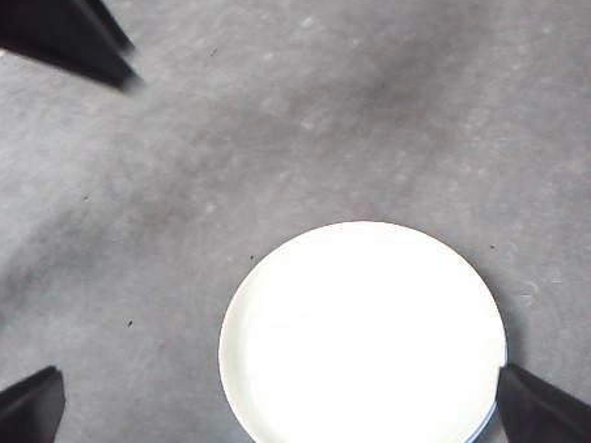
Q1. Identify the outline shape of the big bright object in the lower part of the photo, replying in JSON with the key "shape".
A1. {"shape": "round"}

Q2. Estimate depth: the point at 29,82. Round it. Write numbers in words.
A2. seventy-seven centimetres

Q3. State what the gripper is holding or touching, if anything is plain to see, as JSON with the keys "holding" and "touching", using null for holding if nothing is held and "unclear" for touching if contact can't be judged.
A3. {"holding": null, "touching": "unclear"}

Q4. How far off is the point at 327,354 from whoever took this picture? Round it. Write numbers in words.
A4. forty-four centimetres

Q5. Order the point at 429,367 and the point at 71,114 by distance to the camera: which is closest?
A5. the point at 429,367

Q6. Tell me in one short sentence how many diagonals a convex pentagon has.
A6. A convex pentagon has five diagonals.

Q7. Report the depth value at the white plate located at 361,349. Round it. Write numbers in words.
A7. forty-four centimetres

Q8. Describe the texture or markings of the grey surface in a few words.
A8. mottled, with small dark specks

